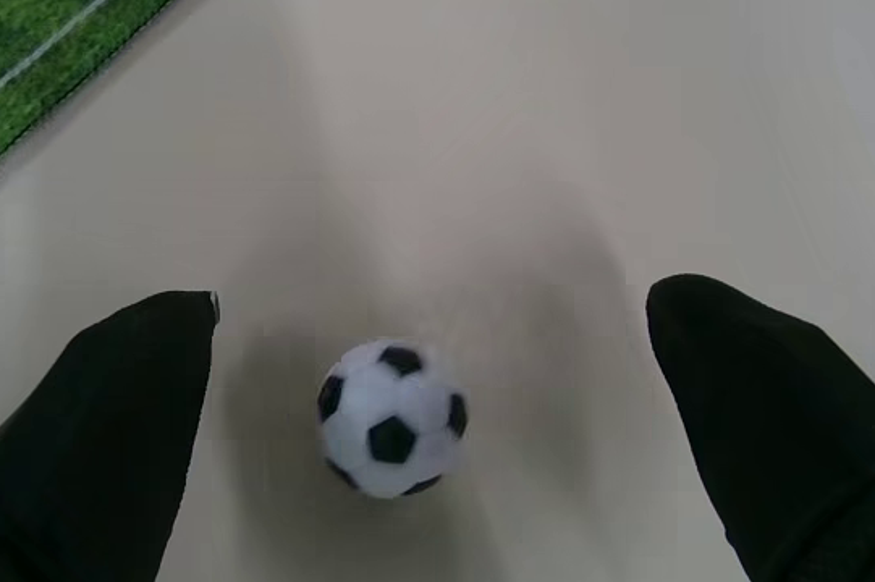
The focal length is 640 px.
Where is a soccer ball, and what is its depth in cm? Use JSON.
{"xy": [392, 421], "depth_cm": 9.2}
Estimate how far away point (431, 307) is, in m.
0.12
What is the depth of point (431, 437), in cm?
9.3
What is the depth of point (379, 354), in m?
0.10
